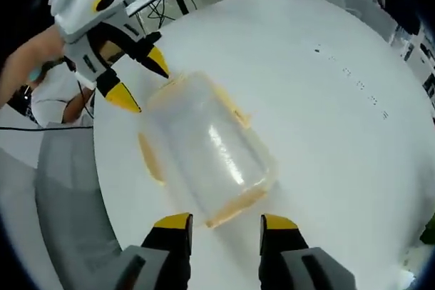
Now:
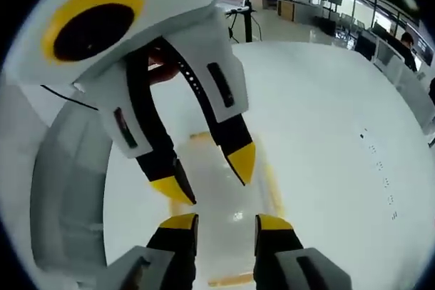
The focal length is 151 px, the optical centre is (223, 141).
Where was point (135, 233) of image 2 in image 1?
[140, 221]
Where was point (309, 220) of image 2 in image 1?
[295, 138]
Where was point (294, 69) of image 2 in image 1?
[233, 20]
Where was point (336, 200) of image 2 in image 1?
[315, 112]
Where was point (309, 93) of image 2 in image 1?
[252, 33]
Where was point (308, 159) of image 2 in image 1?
[270, 85]
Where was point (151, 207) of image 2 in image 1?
[144, 188]
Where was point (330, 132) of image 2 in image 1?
[284, 57]
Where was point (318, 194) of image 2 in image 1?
[293, 111]
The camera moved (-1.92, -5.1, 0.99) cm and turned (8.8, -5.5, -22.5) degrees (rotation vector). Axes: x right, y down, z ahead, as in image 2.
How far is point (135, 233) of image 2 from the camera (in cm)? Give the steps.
Match in image 1: (140, 221)
Lens distortion: too large to triangulate
Depth by eye: about 19.2 cm
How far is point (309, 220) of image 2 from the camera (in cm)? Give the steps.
Match in image 1: (295, 138)
Lens distortion: too large to triangulate
Depth by eye: about 18.0 cm
